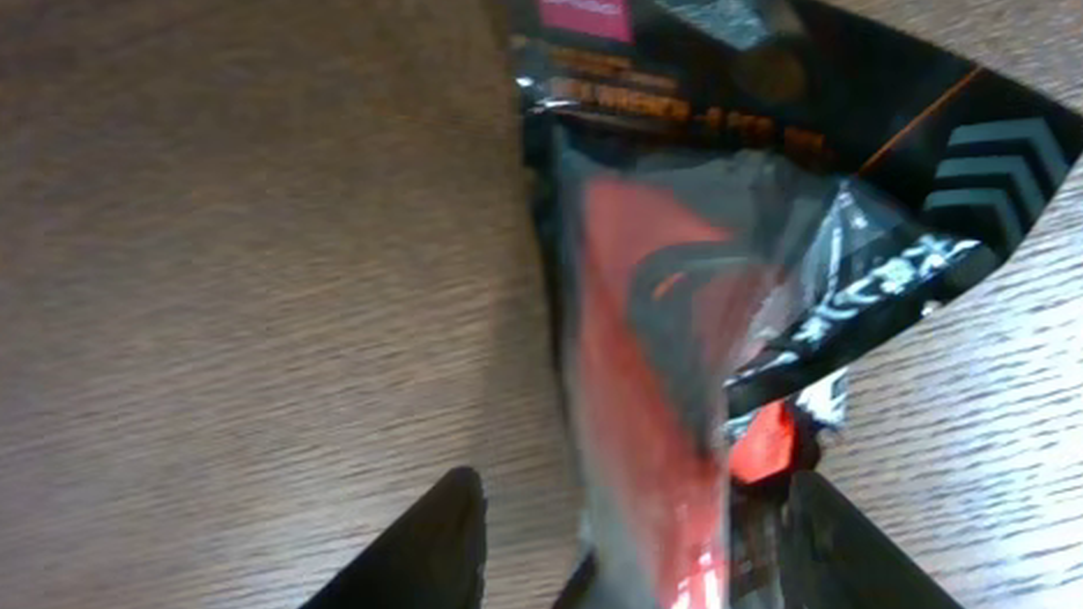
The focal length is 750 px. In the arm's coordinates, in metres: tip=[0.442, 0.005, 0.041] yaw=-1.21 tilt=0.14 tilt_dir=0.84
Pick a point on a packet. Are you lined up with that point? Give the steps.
Packet: pixel (792, 170)
Where the gripper would land: (633, 463)
Offset right in the picture ≈ 0.022 m
Offset up in the picture ≈ 0.038 m
Picture right, in the arm's axes = (cos(yaw), sin(yaw)) = (cos(-1.21), sin(-1.21)) = (0.353, -0.936)
Picture up, in the arm's axes = (-sin(yaw), cos(yaw)) = (0.936, 0.353)
Move = offset right × picture right + offset up × picture up = 0.022 × (0.353, -0.936) + 0.038 × (0.936, 0.353) = (0.043, -0.007) m
Target = tip + move = (0.442, 0.005) + (0.043, -0.007) = (0.485, -0.002) m
Length of the move = √(0.043² + (-0.007)²) = 0.044 m
Lined up (within 0.02 m)? 0.044 ≥ 0.02, so no
